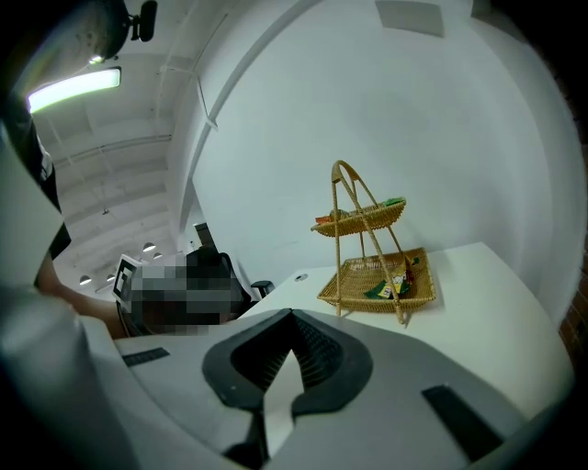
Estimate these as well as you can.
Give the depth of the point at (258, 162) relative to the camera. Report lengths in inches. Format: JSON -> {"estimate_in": 29.3}
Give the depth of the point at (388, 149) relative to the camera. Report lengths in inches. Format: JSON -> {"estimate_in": 14.7}
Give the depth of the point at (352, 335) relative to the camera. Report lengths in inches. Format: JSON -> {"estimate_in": 2.5}
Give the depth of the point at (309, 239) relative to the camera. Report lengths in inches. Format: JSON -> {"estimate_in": 28.1}
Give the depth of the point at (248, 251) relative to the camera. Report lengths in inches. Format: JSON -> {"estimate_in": 44.7}
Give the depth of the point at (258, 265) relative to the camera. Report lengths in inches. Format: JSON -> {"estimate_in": 44.1}
